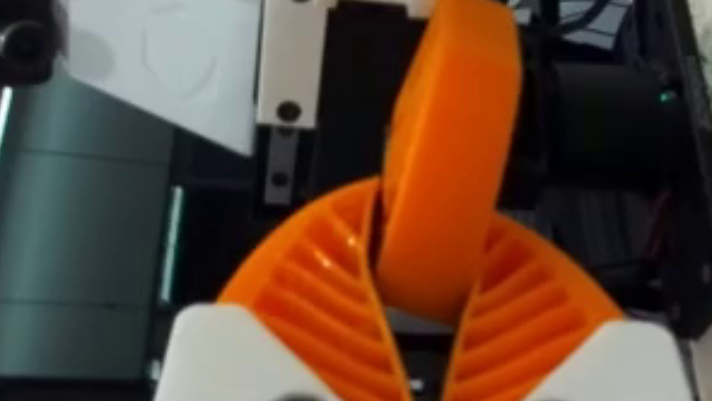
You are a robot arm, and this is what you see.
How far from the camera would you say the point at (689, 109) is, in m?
~0.401 m

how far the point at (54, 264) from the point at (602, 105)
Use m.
~4.112 m

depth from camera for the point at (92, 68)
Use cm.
~33.2 cm

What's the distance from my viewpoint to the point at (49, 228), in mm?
~4256 mm

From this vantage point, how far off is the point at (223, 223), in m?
~4.501 m

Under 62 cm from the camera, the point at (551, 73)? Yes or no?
yes

